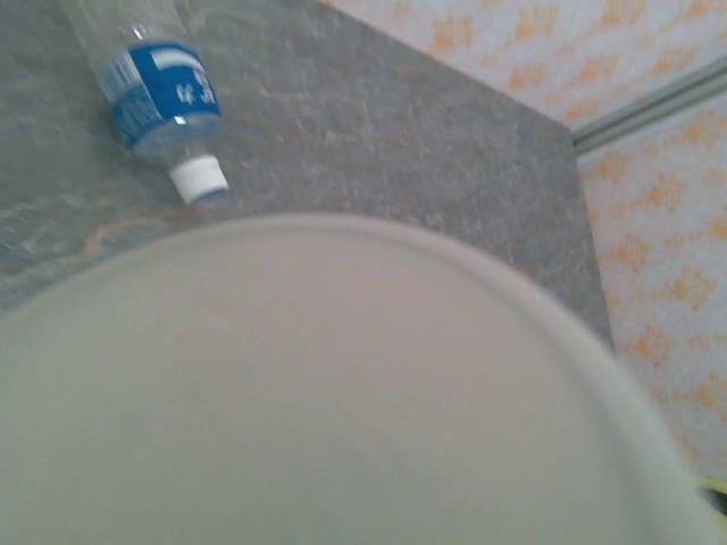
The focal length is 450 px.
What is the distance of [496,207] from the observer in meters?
0.540

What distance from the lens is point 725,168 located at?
0.581 m

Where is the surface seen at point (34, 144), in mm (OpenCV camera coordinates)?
(-195, -78, 266)

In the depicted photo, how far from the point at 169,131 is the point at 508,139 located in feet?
1.526

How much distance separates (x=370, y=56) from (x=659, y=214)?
0.478 m

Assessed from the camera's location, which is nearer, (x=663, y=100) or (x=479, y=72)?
(x=479, y=72)

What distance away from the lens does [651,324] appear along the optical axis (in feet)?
2.060

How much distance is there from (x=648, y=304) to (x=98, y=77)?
0.700m

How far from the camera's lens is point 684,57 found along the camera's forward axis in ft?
1.868

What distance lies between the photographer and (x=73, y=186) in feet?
0.897

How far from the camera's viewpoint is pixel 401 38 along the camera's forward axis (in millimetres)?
504

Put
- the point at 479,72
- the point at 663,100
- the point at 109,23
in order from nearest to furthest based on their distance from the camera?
the point at 109,23 → the point at 479,72 → the point at 663,100

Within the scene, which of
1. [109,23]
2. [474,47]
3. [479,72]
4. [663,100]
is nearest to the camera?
[109,23]

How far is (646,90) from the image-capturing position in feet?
2.071

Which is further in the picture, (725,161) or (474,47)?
(725,161)

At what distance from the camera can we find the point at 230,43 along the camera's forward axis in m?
0.367

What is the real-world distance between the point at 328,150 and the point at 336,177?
2.6cm

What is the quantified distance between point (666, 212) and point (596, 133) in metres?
0.164

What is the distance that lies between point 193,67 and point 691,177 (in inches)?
25.79

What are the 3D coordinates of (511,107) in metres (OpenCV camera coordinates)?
(0.214, -0.232, 0.619)

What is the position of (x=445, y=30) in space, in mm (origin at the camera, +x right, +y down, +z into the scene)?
(99, -275, 500)

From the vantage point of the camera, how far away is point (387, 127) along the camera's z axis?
45.7 centimetres

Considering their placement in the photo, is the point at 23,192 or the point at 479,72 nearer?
the point at 23,192
